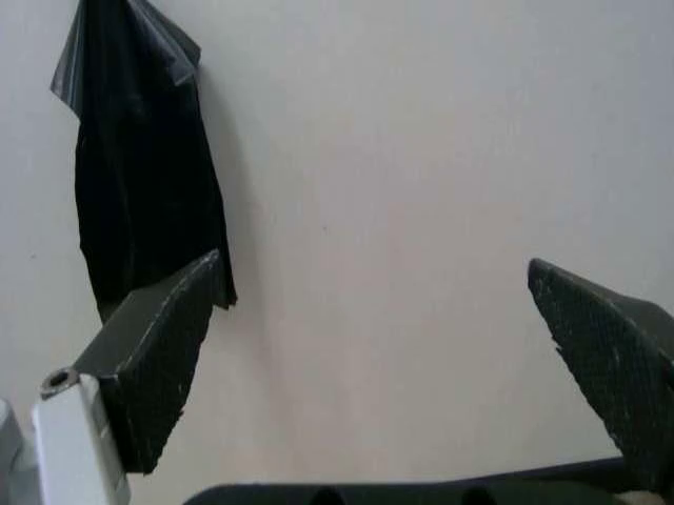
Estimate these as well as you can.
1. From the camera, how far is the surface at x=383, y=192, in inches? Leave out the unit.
19.5
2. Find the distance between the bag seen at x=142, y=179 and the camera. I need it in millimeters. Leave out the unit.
461
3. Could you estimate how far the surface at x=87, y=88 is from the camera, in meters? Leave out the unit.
0.416
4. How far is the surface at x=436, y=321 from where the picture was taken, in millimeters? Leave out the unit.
535
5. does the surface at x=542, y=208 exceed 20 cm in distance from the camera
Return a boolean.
True
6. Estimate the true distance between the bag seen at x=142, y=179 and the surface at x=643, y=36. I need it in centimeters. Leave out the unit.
65.9
